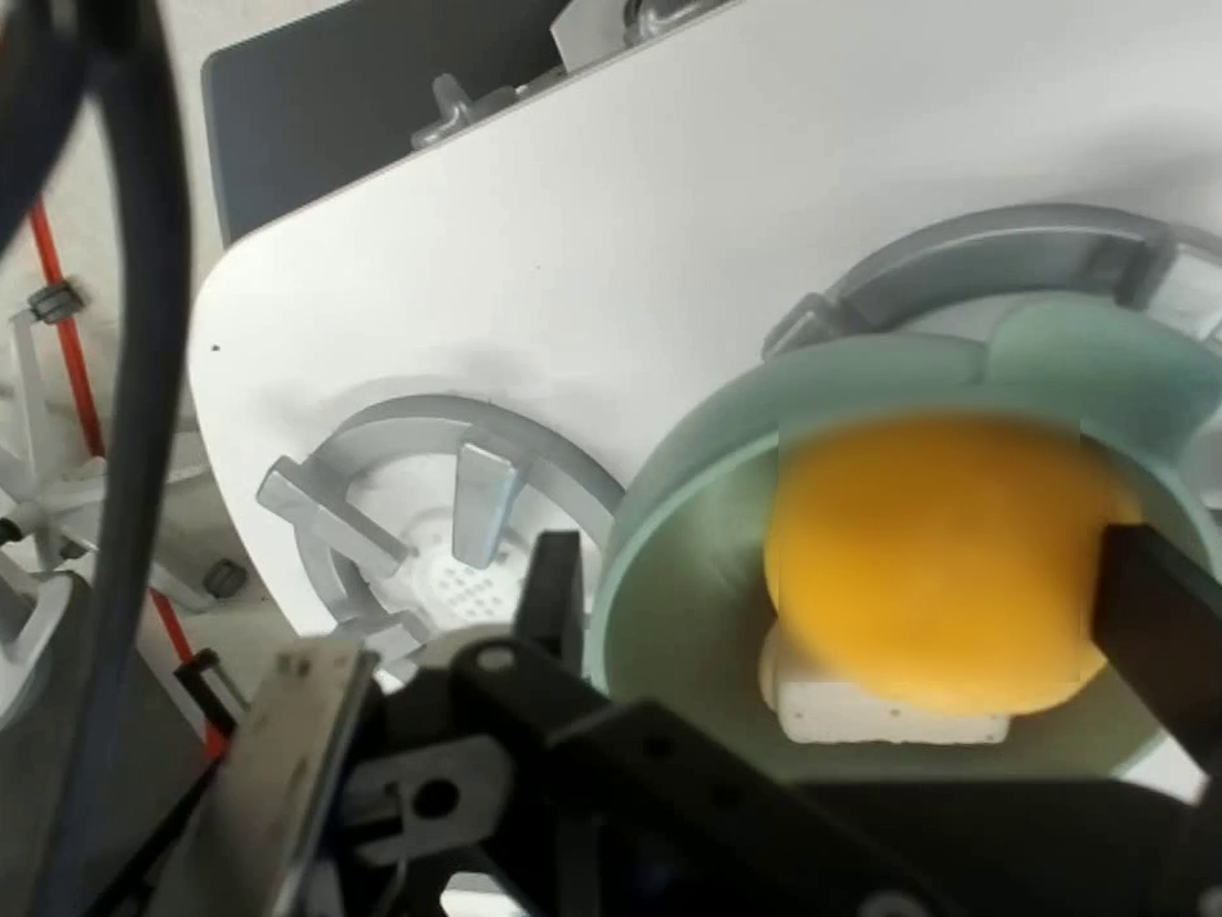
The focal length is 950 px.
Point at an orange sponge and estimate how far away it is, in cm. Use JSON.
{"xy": [940, 566], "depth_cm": 15.9}
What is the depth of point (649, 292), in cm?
23.4
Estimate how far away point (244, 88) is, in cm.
36.4
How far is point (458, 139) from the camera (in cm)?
22.7
